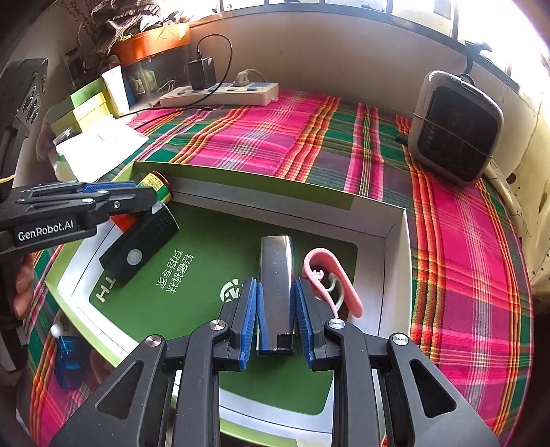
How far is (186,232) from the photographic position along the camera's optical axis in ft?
0.518

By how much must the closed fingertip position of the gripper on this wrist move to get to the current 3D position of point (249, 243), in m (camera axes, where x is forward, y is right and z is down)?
(0.022, -0.018, -0.028)

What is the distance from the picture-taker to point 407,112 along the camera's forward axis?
0.322 m

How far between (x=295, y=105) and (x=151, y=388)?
390 mm

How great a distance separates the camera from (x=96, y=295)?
0.121m

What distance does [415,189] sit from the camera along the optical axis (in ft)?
0.624

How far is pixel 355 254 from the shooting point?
5.61 inches

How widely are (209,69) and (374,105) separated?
34.8cm

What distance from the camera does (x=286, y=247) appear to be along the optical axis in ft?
0.449

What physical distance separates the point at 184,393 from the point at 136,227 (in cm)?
12.3

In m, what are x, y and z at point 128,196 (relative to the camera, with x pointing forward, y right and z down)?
(0.117, -0.098, -0.023)

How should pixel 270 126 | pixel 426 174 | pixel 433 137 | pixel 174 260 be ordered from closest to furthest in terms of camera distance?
pixel 174 260 < pixel 433 137 < pixel 426 174 < pixel 270 126

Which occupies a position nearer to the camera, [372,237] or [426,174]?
[372,237]

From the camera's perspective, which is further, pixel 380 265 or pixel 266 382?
pixel 380 265

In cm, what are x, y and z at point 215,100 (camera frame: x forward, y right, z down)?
(32.8, -10.8, -24.3)

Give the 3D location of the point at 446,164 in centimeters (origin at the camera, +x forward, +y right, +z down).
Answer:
(18.8, 21.4, -8.3)

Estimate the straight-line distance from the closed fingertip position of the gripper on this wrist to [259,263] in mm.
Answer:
19

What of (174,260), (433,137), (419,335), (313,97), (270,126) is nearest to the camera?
(419,335)

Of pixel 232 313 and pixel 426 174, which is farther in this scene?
pixel 426 174

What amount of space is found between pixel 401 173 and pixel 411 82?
0.879 ft

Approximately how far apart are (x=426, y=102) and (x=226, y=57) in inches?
19.84

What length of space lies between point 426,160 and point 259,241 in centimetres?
23.2

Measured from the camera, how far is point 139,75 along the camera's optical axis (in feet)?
1.216

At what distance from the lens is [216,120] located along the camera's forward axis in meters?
0.283

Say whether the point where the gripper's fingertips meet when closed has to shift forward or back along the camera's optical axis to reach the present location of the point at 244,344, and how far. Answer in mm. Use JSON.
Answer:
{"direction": "back", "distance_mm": 60}

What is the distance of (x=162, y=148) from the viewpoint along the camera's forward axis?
240 mm

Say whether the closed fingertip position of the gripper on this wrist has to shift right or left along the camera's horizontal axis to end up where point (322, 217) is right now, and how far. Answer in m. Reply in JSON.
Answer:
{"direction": "right", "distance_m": 0.034}
